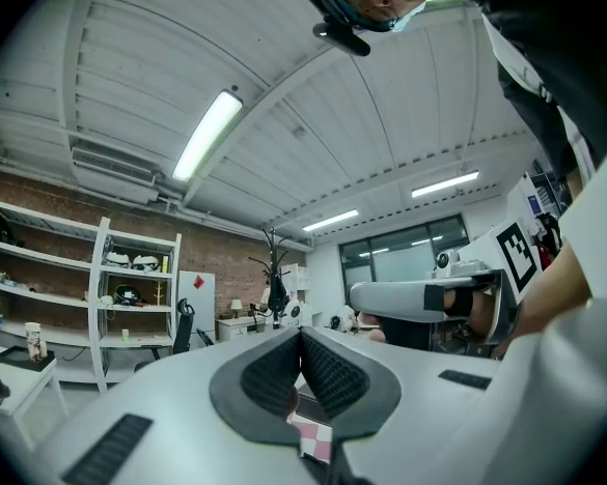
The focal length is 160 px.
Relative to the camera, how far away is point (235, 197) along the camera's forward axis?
264.1 cm

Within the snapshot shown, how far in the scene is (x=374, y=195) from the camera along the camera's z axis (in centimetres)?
293.8

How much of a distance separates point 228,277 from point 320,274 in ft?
9.118

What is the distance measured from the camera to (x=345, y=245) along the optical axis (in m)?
4.827

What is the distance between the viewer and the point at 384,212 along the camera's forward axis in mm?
3697

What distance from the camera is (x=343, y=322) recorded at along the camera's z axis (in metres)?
3.543

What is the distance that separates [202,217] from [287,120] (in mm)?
1996

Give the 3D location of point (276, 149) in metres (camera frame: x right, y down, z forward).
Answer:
(-0.335, -1.175, 1.804)

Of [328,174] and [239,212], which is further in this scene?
[239,212]

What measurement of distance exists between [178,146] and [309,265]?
444.5 centimetres

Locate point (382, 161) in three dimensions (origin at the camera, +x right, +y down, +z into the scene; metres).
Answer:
(1.171, -1.218, 2.059)

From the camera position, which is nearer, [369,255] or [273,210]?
[273,210]

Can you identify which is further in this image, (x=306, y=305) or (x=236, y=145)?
(x=306, y=305)

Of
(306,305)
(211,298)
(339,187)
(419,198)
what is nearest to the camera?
(211,298)

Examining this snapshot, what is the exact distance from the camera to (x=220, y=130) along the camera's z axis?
108.1 centimetres

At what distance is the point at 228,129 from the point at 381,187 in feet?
7.502

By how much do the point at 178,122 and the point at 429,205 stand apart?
5.019m

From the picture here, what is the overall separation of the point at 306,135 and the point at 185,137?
4.663ft

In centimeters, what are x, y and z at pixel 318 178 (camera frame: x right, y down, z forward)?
(23.3, -102.0, 240.2)

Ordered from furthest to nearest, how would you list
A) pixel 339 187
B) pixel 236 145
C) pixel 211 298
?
pixel 339 187 > pixel 211 298 > pixel 236 145

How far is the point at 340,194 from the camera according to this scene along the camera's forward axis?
2.713m

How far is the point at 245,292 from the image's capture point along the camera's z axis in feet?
10.184

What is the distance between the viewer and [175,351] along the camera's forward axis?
1.124m
